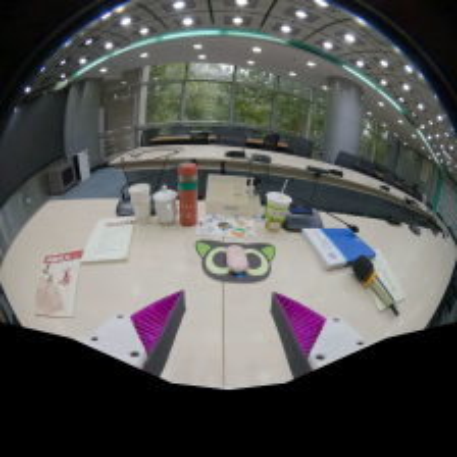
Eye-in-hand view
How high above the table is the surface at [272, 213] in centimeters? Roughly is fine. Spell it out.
eight centimetres
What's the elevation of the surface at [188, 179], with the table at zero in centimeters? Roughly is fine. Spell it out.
eighteen centimetres
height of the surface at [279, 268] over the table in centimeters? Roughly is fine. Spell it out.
zero centimetres
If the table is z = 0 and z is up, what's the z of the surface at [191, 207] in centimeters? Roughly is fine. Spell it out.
eight centimetres
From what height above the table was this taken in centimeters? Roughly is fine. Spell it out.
thirty-six centimetres
